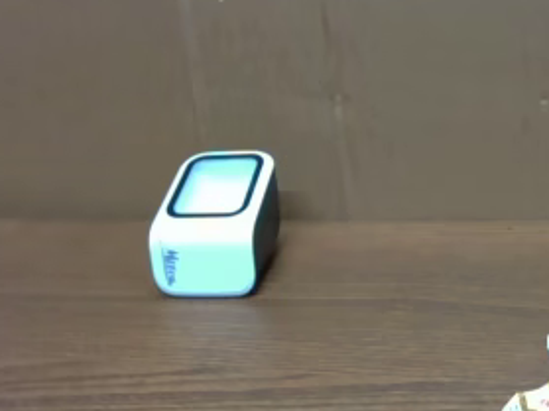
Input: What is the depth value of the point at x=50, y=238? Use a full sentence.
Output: The distance between the lens and the point at x=50, y=238 is 29 in.
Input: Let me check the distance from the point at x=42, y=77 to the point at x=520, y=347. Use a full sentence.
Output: In the real scene, the point at x=42, y=77 and the point at x=520, y=347 are separated by 23 in, point to point.
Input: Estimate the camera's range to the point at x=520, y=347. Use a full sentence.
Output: The point at x=520, y=347 appears at a camera distance of 16 in.
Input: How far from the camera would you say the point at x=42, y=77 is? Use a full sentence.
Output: From the lens, the point at x=42, y=77 is about 29 in away.
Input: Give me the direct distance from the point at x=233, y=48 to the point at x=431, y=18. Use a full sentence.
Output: distance from the point at x=233, y=48 to the point at x=431, y=18 is roughly 8 in
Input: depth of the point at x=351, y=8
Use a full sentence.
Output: From where the picture was taken, the point at x=351, y=8 is about 24 in away.
